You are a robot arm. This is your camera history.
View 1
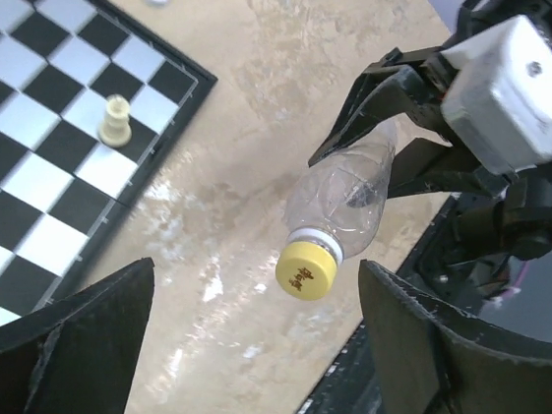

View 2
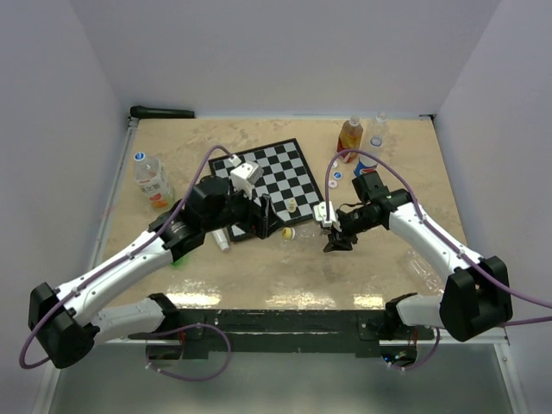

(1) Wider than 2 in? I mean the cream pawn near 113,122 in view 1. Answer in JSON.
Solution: {"result": false}
